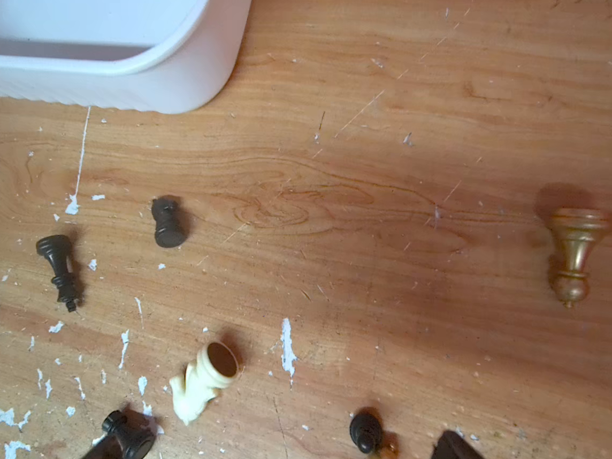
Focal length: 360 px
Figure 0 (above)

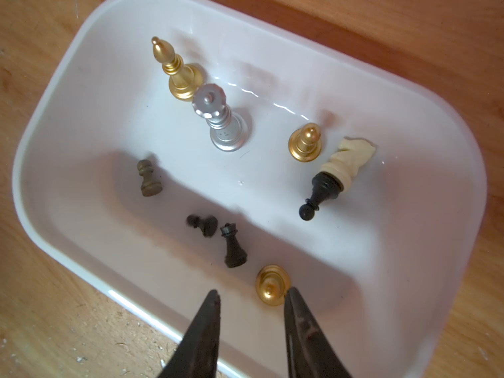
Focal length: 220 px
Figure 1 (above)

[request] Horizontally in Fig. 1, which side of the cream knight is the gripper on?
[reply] left
